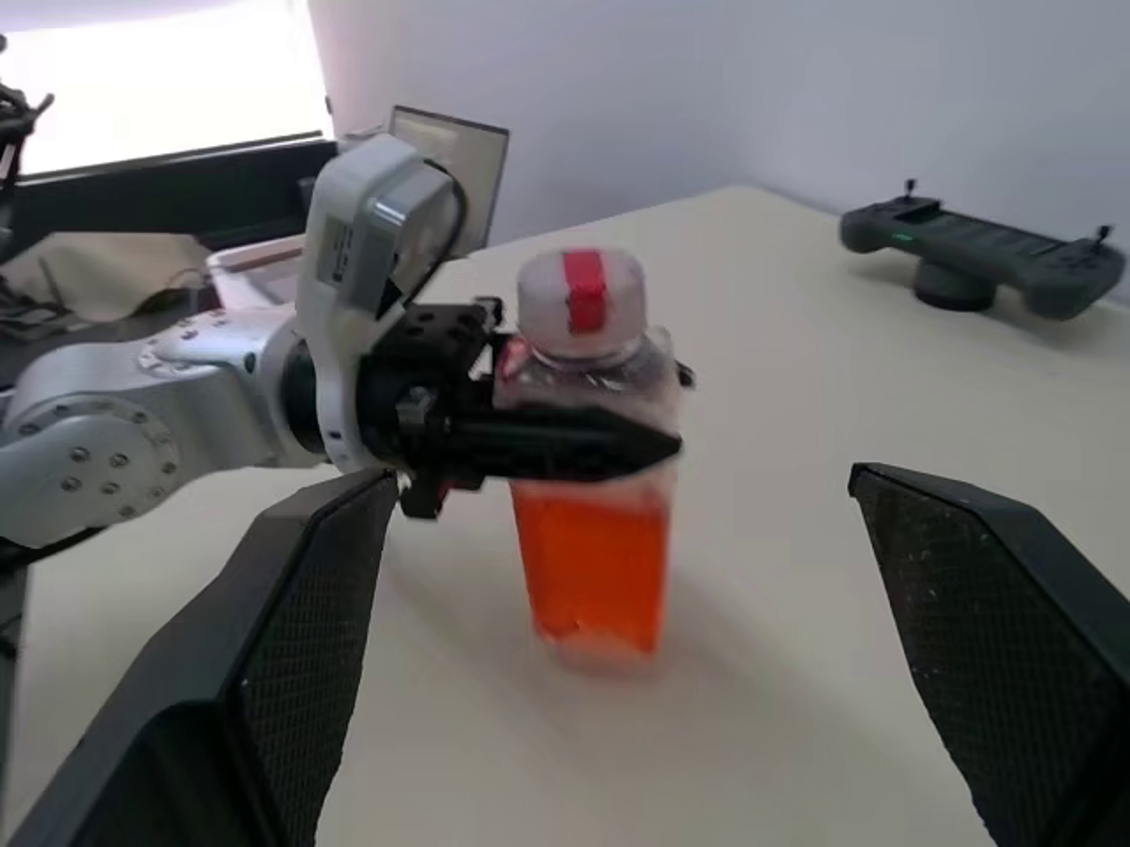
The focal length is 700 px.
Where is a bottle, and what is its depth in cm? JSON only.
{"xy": [587, 348], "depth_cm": 21.3}
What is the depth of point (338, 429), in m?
0.24
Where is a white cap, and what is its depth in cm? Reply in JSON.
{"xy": [583, 304], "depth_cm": 20.4}
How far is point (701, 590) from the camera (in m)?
0.34
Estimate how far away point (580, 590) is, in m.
0.27
